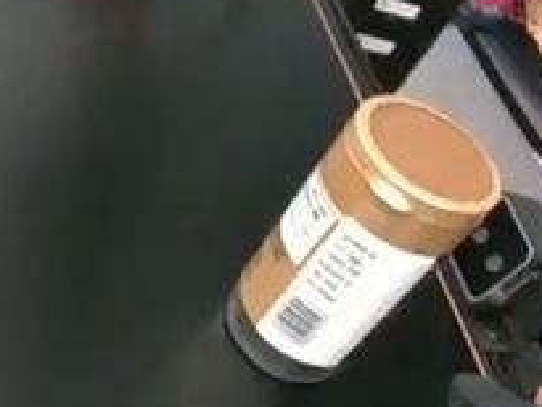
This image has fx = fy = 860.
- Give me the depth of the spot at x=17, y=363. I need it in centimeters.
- Roughly 30.7 cm from the viewpoint.
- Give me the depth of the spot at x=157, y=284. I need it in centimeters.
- Roughly 37.1 cm from the viewpoint.
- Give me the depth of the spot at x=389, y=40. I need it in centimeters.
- Roughly 90.7 cm from the viewpoint.
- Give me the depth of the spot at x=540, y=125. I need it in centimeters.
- Roughly 297.2 cm from the viewpoint.
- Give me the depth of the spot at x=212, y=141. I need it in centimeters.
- Roughly 46.4 cm from the viewpoint.
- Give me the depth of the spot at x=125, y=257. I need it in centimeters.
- Roughly 37.3 cm from the viewpoint.
